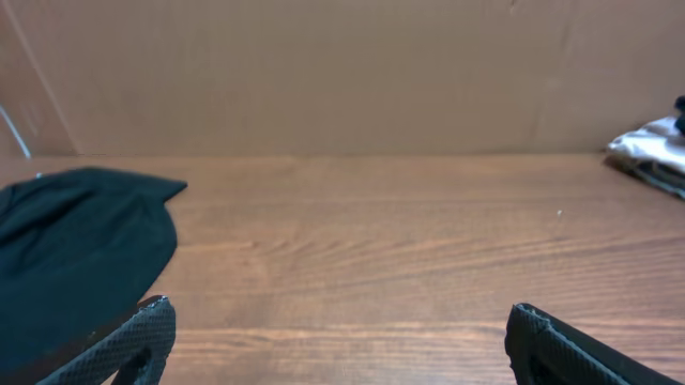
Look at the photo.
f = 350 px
Counting only the direction the gripper points, the black fabric seen at 89,233 is ahead of the jaw tips by 9.9 in.
In the left-right direction, the black fabric seen at 89,233 is displaced from the claw by 11.1 in left.
